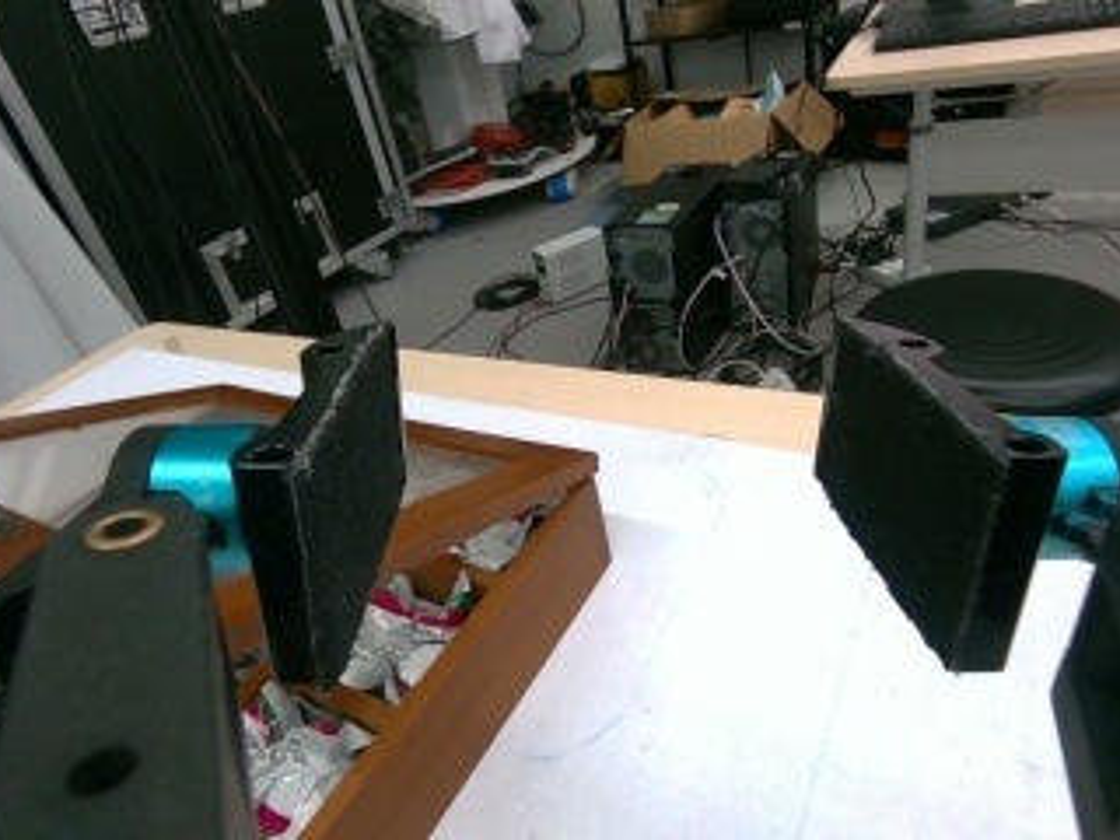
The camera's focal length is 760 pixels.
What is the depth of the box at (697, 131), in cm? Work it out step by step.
Physical span: about 67.4 cm
Edge pixels: (625, 145), (832, 108)
Apparent span = sqrt((832 - 625)^2 + (145 - 108)^2) = 210 px
Depth = focal length * physical span / apparent span = 760 * 67.4 / 210 = 243.9 cm
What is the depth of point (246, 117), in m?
1.315
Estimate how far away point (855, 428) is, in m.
0.101
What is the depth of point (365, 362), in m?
0.099
